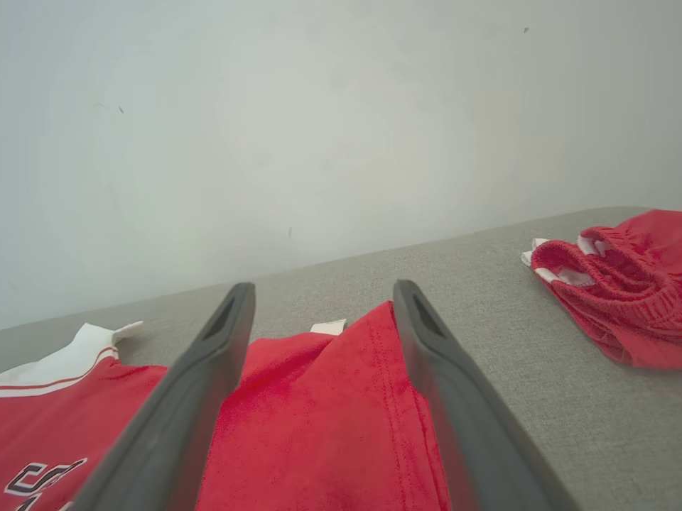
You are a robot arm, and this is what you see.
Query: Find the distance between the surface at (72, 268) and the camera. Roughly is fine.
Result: About 64 cm
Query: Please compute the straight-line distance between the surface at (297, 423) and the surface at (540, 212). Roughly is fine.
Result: About 52 cm
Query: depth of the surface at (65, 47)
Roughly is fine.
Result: About 50 cm
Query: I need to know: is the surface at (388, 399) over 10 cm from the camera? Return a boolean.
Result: True
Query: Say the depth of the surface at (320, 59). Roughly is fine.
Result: About 50 cm
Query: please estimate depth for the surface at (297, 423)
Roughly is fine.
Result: About 21 cm
